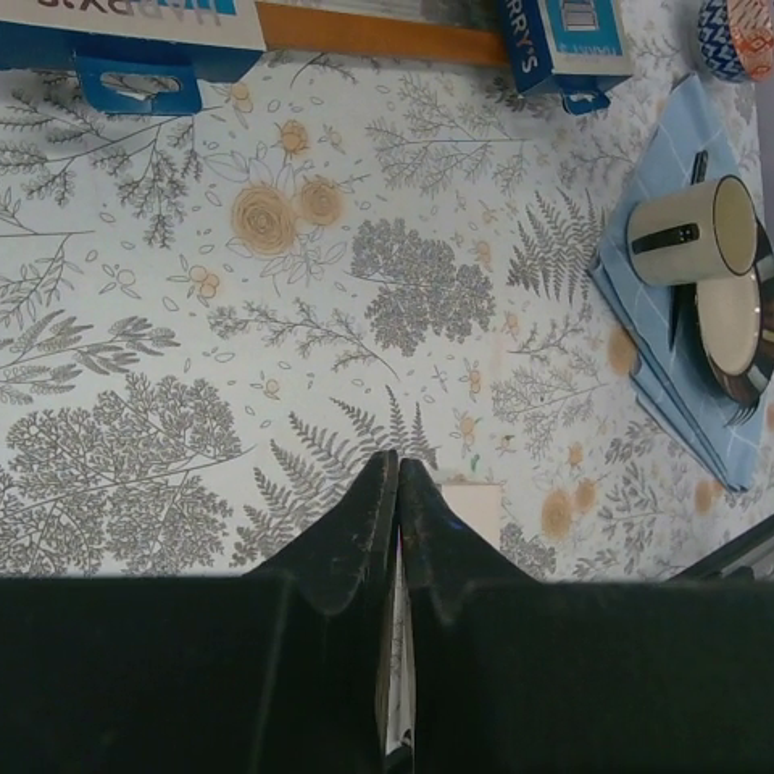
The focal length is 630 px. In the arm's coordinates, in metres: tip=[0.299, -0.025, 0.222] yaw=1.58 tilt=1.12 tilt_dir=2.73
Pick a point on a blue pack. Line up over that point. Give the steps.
Blue pack: at (184, 41)
Going straight down, the gripper lands at: (128, 456)
Gap right in the picture ≈ -0.005 m, ignoring height (the point only appears right of the landing spot because of the viewpoint)
Gap up in the picture ≈ 0.175 m
Picture right, in the arm's axes = (cos(yaw), sin(yaw)) = (cos(1.58), sin(1.58)) = (-0.009, 1.000)
Picture up, in the arm's axes = (-sin(yaw), cos(yaw)) = (-1.000, -0.009)
Move = gap right × picture right + gap up × picture up = -0.005 × (-0.009, 1.000) + 0.175 × (-1.000, -0.009) = (-0.175, -0.007) m
New position = tip + move = (0.299, -0.025) + (-0.175, -0.007) = (0.124, -0.032) m
Length of the move = √((-0.175)² + (-0.007)²) = 0.175 m
Lined up before the move (within 0.02 m)? 0.175 ≥ 0.02, so no
